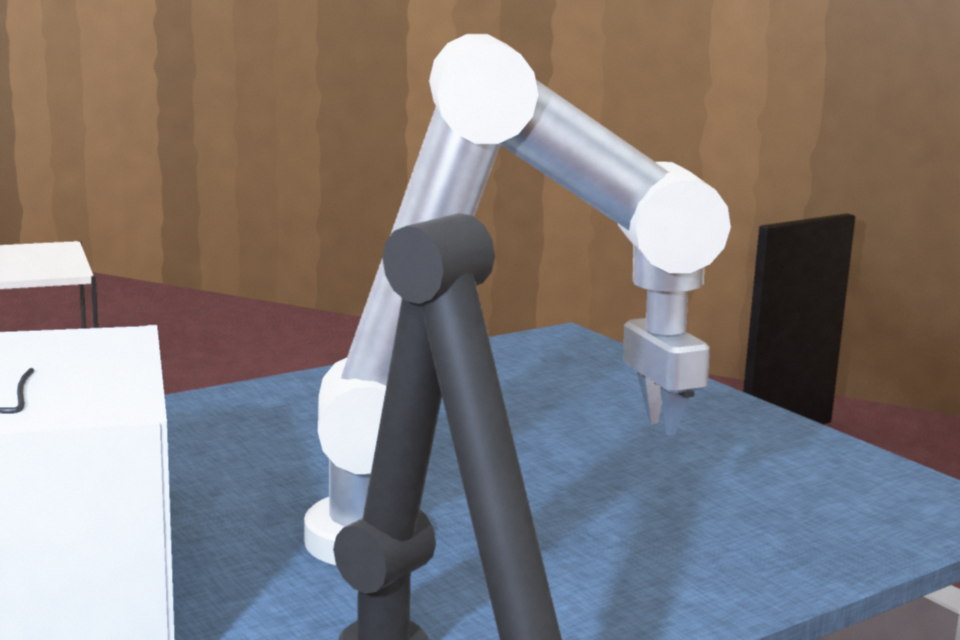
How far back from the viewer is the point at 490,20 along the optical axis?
4292 millimetres

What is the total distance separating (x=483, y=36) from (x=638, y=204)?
0.225 m

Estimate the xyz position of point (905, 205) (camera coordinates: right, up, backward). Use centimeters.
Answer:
(125.1, 33.7, -390.9)

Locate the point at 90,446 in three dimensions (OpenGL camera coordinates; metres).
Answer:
(-0.311, -0.101, -1.063)

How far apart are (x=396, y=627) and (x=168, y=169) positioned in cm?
404.5

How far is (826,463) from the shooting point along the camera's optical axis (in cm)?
168.5

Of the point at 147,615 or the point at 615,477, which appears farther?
the point at 615,477

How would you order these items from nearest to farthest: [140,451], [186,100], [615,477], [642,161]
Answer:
[140,451] → [642,161] → [615,477] → [186,100]

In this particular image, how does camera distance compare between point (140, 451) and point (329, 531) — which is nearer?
point (140, 451)

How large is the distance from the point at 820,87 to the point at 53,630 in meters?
3.272

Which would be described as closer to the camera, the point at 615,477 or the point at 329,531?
the point at 329,531

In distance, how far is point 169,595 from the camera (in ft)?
3.677

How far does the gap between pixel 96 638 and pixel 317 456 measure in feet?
1.836

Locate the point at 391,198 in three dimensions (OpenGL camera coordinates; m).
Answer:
(-0.306, 0.421, -4.603)

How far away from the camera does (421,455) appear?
3.594 feet

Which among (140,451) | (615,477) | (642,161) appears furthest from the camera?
(615,477)

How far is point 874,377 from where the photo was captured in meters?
4.074

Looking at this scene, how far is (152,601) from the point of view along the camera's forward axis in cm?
111.5

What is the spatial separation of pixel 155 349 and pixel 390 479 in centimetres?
29.6

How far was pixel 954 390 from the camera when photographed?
3985 millimetres

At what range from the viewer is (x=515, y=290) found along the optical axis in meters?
4.498

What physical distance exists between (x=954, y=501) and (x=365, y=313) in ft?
2.484

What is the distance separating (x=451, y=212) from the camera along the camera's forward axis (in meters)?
1.293
